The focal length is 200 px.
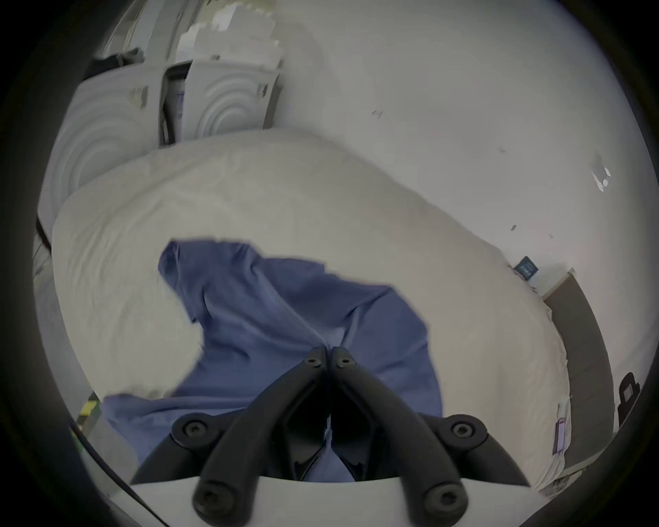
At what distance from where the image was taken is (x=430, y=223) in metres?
0.682

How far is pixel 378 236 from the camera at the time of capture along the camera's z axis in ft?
1.527

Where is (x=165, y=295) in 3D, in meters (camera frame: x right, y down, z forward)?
(-0.231, 0.045, 0.208)

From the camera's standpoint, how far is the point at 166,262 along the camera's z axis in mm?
226

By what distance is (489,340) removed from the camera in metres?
0.373

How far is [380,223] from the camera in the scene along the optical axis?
0.515 metres

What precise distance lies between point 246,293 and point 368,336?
185 millimetres

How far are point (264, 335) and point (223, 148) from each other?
62.5cm

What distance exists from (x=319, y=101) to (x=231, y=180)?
87.4 centimetres

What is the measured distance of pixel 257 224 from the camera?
35.3cm

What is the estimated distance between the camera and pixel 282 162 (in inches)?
22.27

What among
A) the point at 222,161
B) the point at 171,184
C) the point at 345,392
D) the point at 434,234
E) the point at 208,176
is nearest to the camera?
the point at 345,392

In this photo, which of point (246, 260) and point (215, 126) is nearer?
point (246, 260)

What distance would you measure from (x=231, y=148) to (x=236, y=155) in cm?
6.8

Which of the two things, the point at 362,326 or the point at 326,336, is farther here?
the point at 362,326

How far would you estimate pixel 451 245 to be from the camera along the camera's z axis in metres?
0.634

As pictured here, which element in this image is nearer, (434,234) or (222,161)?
(222,161)

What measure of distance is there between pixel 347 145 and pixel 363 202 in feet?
2.038

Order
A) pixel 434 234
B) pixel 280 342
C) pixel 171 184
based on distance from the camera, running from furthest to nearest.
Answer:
pixel 434 234 > pixel 171 184 > pixel 280 342

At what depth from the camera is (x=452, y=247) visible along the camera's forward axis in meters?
0.623

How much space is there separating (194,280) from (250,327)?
0.354 feet

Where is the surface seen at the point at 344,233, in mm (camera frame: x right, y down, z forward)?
(32, -67, 426)

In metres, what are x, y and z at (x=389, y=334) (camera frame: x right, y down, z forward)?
(0.093, 0.111, 0.285)
